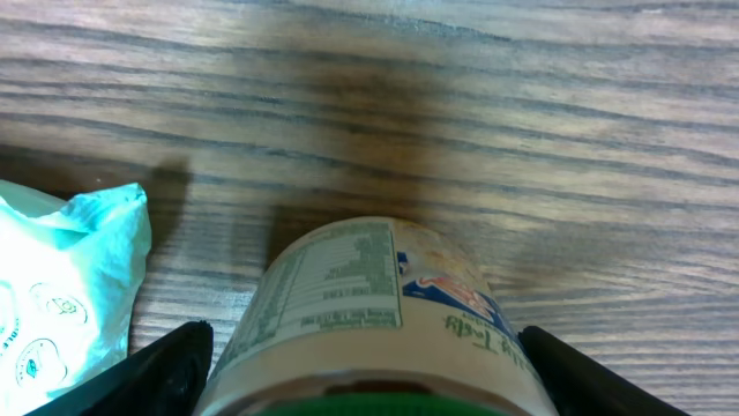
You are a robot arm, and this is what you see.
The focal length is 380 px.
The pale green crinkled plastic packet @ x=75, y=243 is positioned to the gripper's left.
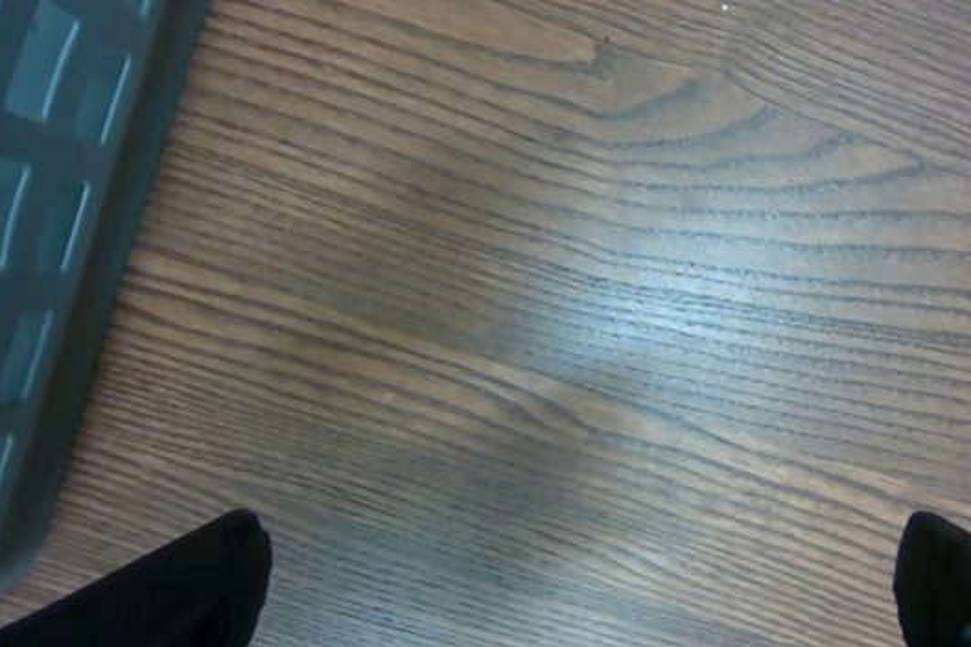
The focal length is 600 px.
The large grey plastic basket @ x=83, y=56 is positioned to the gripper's left.
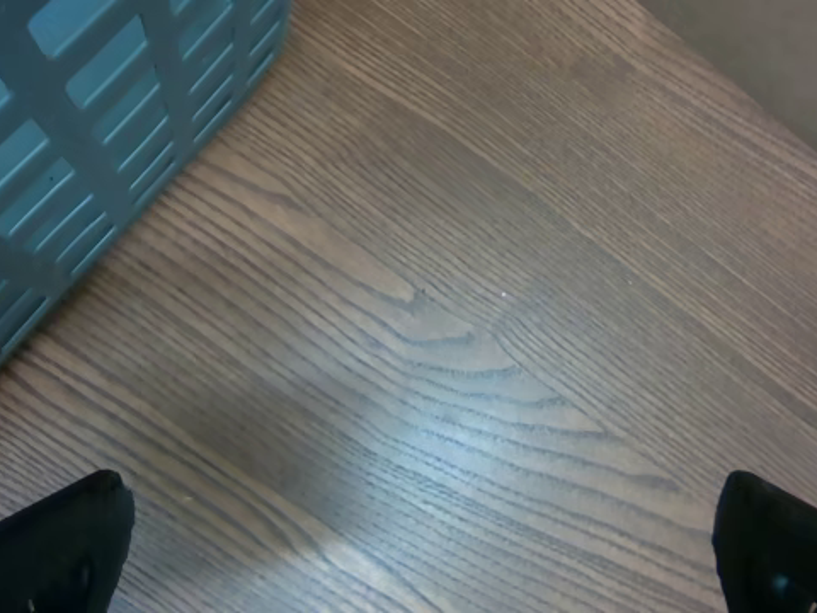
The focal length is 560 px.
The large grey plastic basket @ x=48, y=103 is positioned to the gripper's left.
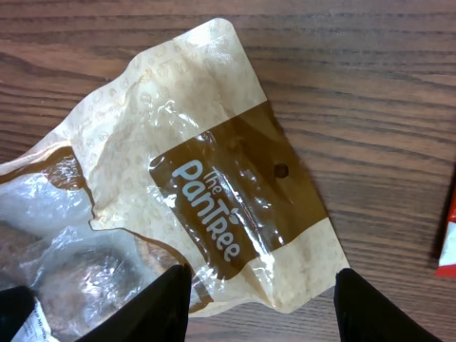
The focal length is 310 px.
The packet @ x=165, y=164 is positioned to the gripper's left.
